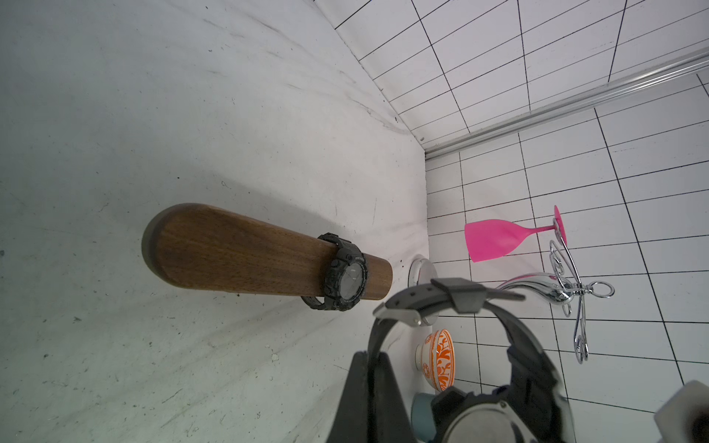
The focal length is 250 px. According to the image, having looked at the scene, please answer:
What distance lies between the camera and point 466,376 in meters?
0.620

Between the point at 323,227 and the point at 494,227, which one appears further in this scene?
the point at 494,227

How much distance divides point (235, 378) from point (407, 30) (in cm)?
59.2

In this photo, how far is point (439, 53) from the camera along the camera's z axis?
1.757 feet

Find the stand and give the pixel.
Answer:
[238,260]

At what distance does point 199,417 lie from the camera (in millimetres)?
203

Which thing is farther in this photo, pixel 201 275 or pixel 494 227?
pixel 494 227

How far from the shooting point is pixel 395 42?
20.27 inches

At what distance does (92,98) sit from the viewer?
0.585 feet

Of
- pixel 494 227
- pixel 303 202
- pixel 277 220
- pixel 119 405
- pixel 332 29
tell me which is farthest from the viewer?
pixel 494 227

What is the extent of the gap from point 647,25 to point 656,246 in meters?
0.400

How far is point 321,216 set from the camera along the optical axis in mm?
362

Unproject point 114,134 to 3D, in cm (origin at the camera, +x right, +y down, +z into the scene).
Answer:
(-18.8, -6.1, 18.5)

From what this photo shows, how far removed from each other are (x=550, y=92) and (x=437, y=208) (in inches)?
15.17

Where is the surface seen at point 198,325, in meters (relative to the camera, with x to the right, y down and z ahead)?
(-0.143, 0.082, 0.212)

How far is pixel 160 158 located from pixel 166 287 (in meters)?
0.099

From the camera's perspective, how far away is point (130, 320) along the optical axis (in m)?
0.178

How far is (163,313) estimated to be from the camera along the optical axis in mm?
194
